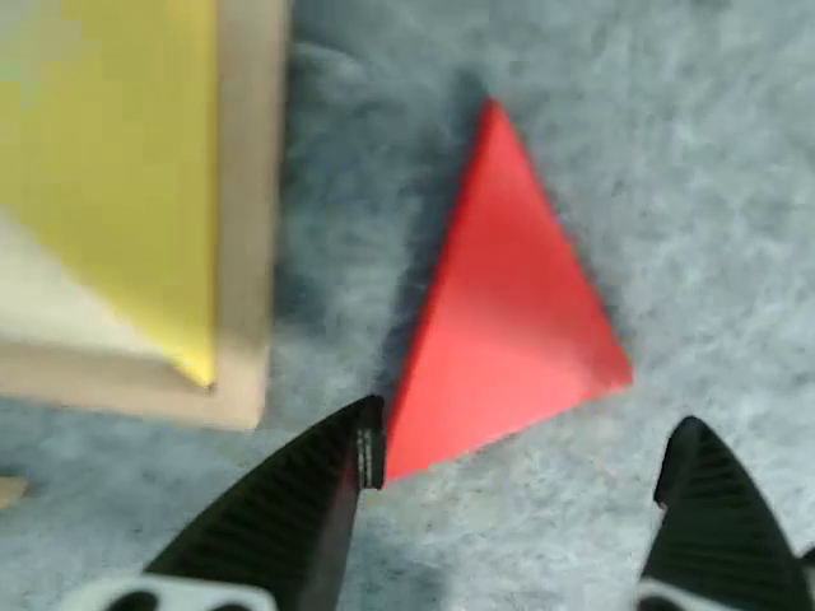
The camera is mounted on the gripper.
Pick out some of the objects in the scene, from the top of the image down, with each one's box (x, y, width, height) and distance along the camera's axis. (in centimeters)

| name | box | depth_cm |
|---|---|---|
| yellow triangle block | [0, 0, 216, 384] | 9.6 |
| red triangle block | [387, 101, 245, 379] | 12.3 |

